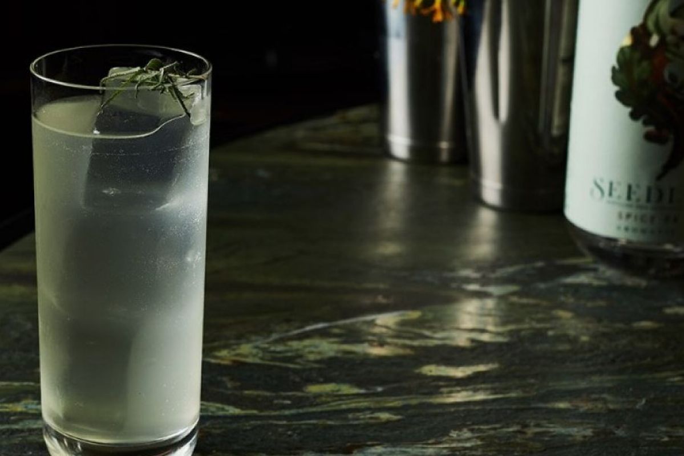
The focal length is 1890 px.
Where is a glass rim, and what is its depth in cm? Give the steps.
Position in the image: (100, 88)
Endpoints: (28, 69), (210, 62)
Apparent span = √((210 − 28)² + (69 − 62)²) = 182 px
True span ≈ 6.6 cm
Depth = focal length × true span / apparent span = 1890 × 6.6 / 182 = 68.5 cm
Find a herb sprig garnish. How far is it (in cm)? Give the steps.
Position in the image: (154, 81)
Endpoints: (100, 82), (205, 78)
Apparent span = √((205 − 100)² + (82 − 78)²) = 105 px
True span ≈ 3.7 cm
Depth = focal length × true span / apparent span = 1890 × 3.7 / 105 = 66.6 cm
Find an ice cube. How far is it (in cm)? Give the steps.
Position in the image: (137, 146)
Endpoints: (116, 209), (154, 90)
Apparent span = √((154 − 116)² + (209 − 90)²) = 125 px
True span ≈ 4.4 cm
Depth = focal length × true span / apparent span = 1890 × 4.4 / 125 = 66.5 cm
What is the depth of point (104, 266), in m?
0.671
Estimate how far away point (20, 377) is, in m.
0.789
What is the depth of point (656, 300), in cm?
89.6
